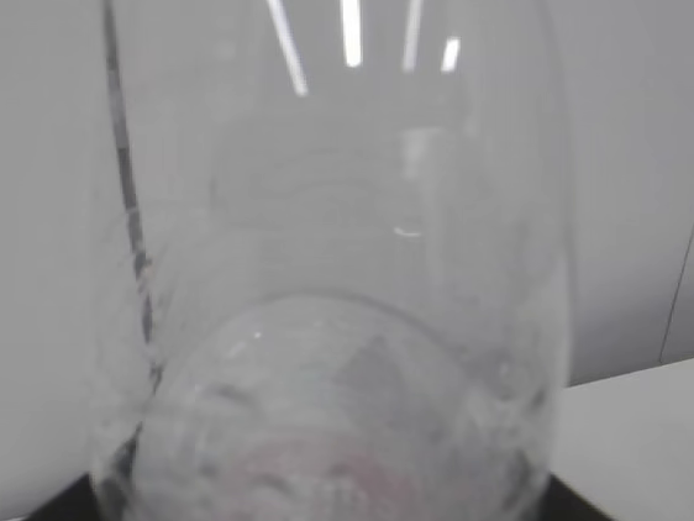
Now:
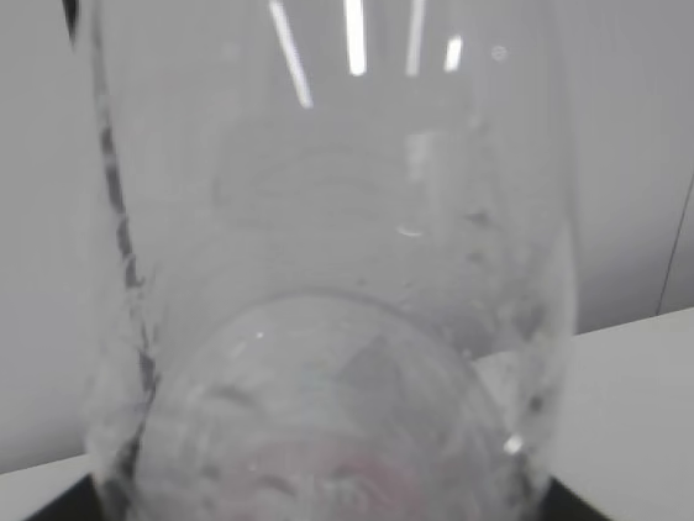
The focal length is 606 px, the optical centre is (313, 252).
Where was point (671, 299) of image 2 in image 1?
[671, 350]
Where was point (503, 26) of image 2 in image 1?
[503, 89]
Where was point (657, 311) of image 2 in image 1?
[658, 362]
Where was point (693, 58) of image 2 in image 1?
[691, 119]
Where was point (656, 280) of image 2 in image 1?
[656, 332]
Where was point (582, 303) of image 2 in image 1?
[582, 353]
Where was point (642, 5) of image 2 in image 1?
[641, 69]
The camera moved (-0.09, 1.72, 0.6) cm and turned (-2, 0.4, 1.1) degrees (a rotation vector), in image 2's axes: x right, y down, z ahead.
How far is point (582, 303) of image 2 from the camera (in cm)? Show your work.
In image 1: (582, 353)
Lens distortion: small
Corrected for the turn = (582, 353) rotated by (2, -0.4, -1.1) degrees = (577, 326)
Disparity in y = 326 - 303 = 23 px
Pixels from centre = 326 - 252 = 74 px
Depth = (focal length · move down - pixels from centre · move ahead) / disparity = (606 · 1.72 - 74 · 0.6) / 23 = (1042.32 - 44.4) / 23 = 997.92 / 23 = 43.4 cm
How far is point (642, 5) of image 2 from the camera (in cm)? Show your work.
In image 1: (641, 69)
Lens distortion: small
Corrected for the turn = (641, 69) rotated by (2, -0.4, -1.1) degrees = (635, 40)
Disparity in y = 40 - 5 = 35 px
Pixels from centre = 40 - 252 = -212 px
Depth = (focal length · move down - pixels from centre · move ahead) / disparity = (606 · 1.72 - (-212) · 0.6) / 35 = (1042.32 - (-127.2)) / 35 = 1169.52 / 35 = 33.4 cm
